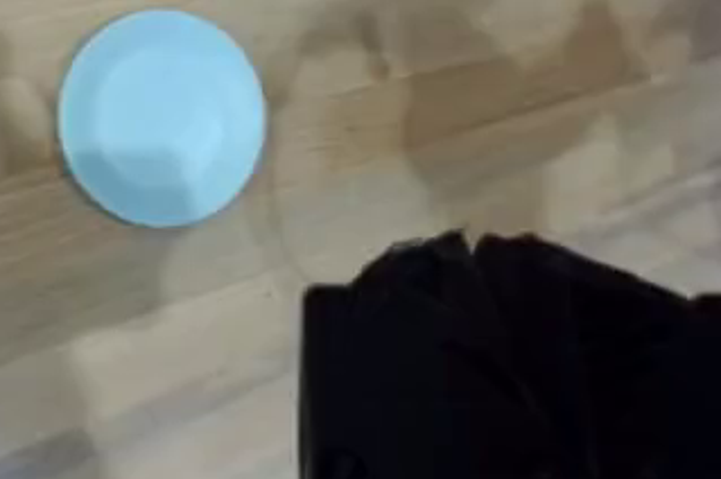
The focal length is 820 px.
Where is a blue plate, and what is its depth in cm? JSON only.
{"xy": [161, 96], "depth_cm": 43.9}
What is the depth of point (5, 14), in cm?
40.4
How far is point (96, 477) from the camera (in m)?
0.438
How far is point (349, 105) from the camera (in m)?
0.500
